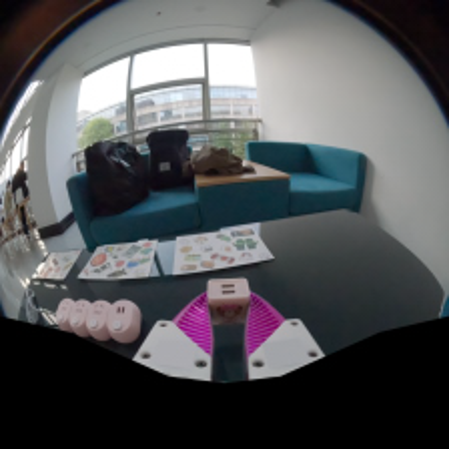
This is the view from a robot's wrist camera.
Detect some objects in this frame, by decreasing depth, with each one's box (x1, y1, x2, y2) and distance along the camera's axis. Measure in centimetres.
1. teal sofa: [245, 140, 367, 216]; 116.1 cm
2. black bag: [146, 130, 192, 190]; 108.1 cm
3. brown cloth bag: [190, 144, 255, 174]; 84.2 cm
4. teal sofa: [66, 172, 200, 251]; 77.8 cm
5. black bag: [84, 142, 148, 216]; 69.2 cm
6. sticker sheet: [220, 222, 261, 237]; 46.1 cm
7. sticker sheet: [172, 227, 275, 275]; 39.6 cm
8. sticker sheet: [78, 241, 158, 281]; 36.8 cm

